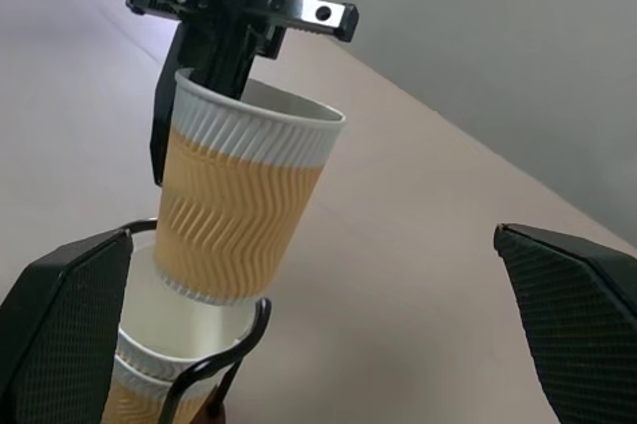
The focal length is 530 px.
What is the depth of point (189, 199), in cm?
21.1
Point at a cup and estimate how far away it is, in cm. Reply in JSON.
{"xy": [246, 158], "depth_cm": 19.5}
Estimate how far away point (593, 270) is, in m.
0.07
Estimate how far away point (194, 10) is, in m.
0.21
